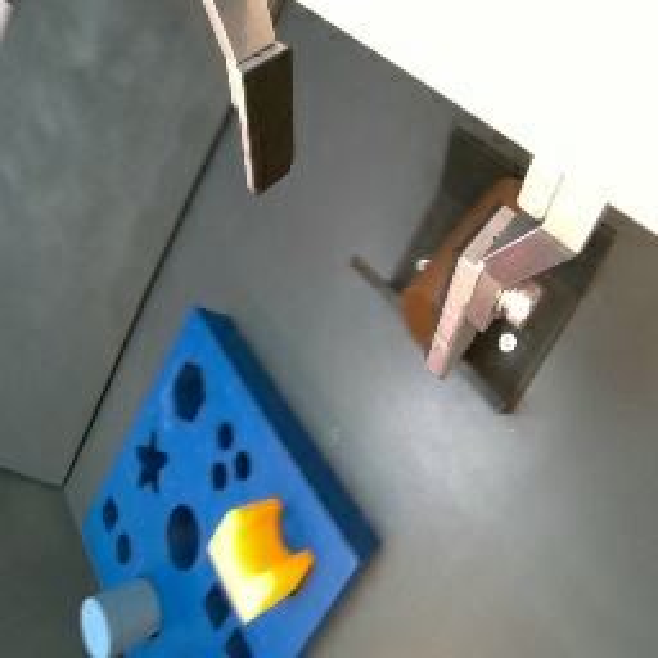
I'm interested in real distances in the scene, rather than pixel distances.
Measured point to point, the spot at 155,451 and the spot at 37,579 are 19 cm apart.
The depth of the spot at 37,579 is 45 cm.
From where the picture was taken, the spot at 613,332 is about 26 cm away.
The scene depth at the spot at 589,271 is 26 cm.
From the viewpoint of this photo, the spot at 420,556 is 31 cm away.
